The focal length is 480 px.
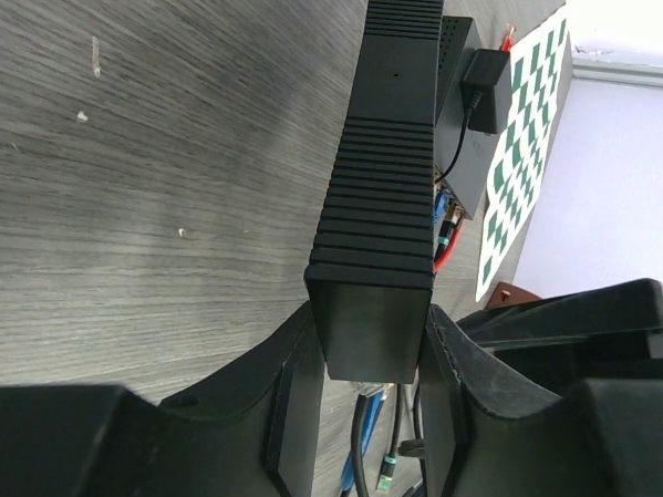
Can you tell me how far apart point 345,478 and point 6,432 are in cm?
40.8

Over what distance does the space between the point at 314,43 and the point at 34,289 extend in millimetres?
155

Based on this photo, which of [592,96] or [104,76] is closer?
[104,76]

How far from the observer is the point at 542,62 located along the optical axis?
624mm

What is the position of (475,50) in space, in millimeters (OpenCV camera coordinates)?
(102, -140, 328)

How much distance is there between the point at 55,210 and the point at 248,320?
4.34 inches

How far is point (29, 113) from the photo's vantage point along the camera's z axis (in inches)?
5.37

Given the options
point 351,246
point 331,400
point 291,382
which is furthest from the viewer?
point 331,400

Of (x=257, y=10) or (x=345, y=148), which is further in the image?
(x=257, y=10)

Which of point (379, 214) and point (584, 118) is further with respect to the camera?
point (584, 118)

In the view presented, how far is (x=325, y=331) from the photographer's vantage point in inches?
4.94

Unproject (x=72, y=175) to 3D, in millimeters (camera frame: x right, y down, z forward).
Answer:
(-77, -22, 150)

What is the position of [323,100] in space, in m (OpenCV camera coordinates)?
(-0.003, -0.075, 0.243)

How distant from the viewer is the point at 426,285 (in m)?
0.103

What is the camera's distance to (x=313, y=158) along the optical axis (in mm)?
250

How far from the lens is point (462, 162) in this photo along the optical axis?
37.0 cm

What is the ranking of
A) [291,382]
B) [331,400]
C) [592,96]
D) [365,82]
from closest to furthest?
[291,382] < [365,82] < [331,400] < [592,96]

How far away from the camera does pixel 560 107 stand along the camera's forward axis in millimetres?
837

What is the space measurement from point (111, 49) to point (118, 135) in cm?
2.6

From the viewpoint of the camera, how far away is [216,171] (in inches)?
7.76

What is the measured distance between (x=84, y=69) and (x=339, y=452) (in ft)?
1.076

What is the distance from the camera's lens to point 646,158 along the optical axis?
0.808 metres

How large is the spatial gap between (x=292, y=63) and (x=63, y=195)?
114 mm
